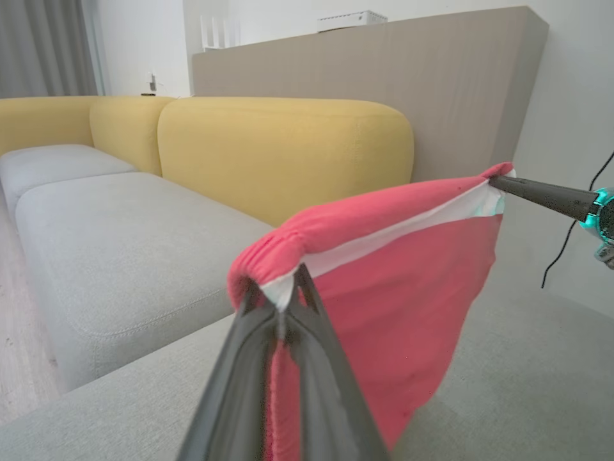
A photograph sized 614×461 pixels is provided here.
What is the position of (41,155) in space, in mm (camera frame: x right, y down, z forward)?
(-1545, -444, 1684)

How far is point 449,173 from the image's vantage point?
89.4 cm

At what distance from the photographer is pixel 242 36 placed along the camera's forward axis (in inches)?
66.38

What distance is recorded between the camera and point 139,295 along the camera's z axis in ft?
1.774

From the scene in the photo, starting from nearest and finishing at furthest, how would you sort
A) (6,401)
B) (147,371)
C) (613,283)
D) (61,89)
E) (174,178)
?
(147,371), (6,401), (613,283), (174,178), (61,89)

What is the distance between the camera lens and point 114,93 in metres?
2.545

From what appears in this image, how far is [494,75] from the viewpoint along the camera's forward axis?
2.526 feet

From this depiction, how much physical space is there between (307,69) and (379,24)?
0.302 metres

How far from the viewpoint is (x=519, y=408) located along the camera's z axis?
0.376 m

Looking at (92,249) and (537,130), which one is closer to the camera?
(92,249)

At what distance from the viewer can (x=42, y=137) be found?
80.55 inches

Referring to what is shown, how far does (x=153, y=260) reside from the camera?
0.637 meters

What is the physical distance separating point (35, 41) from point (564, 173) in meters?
3.722

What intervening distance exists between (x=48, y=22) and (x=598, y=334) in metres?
3.889

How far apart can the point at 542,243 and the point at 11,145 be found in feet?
9.804

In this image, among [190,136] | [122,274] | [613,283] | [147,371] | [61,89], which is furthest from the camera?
[61,89]

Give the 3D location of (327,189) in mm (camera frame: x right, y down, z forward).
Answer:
(52, -103, 798)

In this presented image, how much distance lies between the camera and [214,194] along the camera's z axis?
3.887 ft

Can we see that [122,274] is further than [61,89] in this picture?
No

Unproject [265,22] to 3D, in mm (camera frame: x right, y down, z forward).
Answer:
(-206, -1025, 1552)

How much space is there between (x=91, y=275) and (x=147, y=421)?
0.406m

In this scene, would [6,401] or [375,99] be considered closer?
[6,401]

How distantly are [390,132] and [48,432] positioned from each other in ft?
2.737
